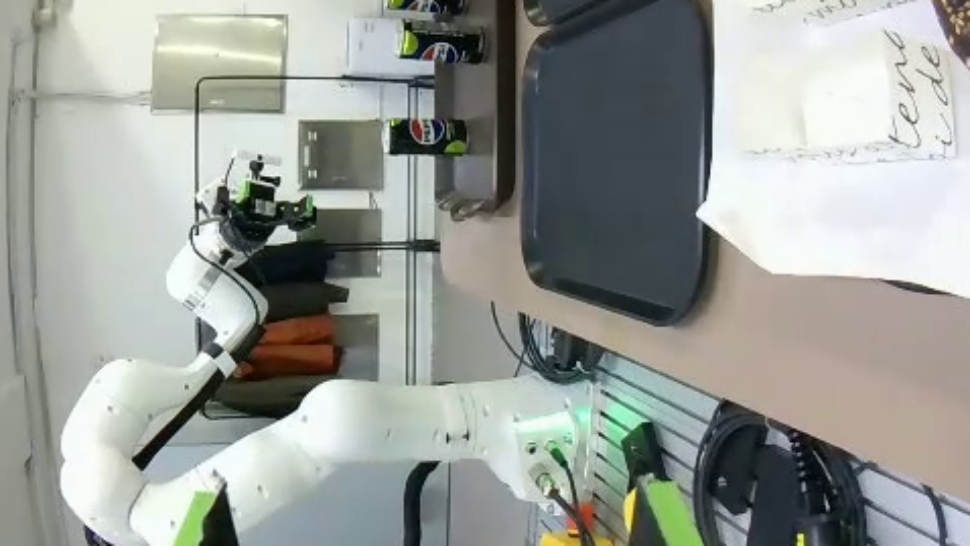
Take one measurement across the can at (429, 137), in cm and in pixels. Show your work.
True size ≈ 11.5 cm
Endpoints: (384, 137), (467, 137)
Size in the image = 467 - 384 = 83 px
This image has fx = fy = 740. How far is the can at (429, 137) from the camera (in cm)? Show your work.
Depth = focal length × true size / size in the image = 740 × 11.5 / 83 = 102.5 cm
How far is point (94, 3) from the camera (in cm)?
360.5
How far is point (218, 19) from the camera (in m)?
3.769
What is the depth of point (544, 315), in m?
0.782
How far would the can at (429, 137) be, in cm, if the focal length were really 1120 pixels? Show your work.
Depth = focal length × true size / size in the image = 1120 × 11.5 / 83 = 155.2 cm
